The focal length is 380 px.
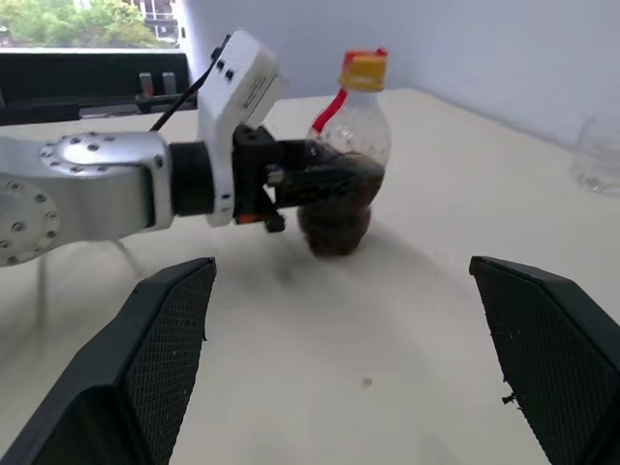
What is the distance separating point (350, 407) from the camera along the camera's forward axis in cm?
21.3

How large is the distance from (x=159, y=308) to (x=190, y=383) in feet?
0.074

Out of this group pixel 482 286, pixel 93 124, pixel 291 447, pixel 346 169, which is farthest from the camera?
pixel 93 124

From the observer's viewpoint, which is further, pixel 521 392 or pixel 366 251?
pixel 366 251

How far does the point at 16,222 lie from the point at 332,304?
19.8 centimetres

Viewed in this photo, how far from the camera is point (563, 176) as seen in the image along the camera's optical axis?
503 mm

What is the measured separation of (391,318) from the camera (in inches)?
10.74

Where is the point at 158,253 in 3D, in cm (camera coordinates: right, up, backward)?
(-12.1, -1.8, -31.7)

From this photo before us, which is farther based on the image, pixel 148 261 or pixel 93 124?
pixel 93 124

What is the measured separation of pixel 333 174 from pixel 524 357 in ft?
0.660

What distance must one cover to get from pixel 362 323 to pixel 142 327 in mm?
218

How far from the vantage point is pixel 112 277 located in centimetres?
29.2

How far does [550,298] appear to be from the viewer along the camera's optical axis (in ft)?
0.237

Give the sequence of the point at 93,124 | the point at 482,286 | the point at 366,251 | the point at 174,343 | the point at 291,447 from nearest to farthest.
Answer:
the point at 174,343, the point at 482,286, the point at 291,447, the point at 366,251, the point at 93,124

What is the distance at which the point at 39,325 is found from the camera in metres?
0.250

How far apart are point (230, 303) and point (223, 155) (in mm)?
106

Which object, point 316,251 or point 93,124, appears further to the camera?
point 93,124

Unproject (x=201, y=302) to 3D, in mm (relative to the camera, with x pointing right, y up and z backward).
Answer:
(-25, -17, -92)

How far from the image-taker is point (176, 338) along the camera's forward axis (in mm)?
76

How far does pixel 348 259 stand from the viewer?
0.326 metres

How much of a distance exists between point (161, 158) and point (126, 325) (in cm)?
17.9

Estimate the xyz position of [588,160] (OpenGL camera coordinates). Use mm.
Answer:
(349, 87, -463)

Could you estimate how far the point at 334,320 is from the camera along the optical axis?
0.268 metres
